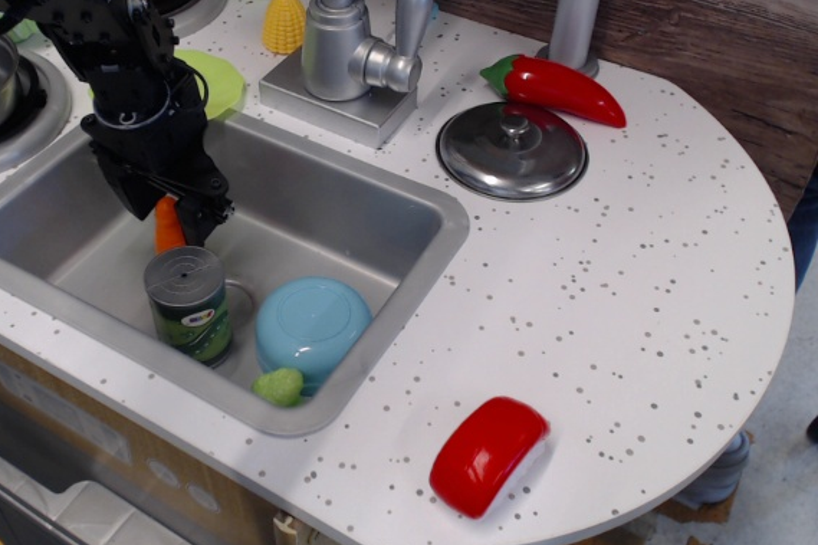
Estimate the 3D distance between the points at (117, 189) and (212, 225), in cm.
6.0
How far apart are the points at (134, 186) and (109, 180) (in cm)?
1.7
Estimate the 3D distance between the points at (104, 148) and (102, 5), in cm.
16.3
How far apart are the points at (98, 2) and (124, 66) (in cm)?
6.2
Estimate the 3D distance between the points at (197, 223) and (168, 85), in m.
0.08
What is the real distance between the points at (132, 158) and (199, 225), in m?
0.05
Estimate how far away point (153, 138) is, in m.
0.46
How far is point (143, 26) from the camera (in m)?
0.40
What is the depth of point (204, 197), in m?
0.49
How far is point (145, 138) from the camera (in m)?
0.46
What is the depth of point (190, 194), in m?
0.49
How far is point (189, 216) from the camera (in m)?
0.49
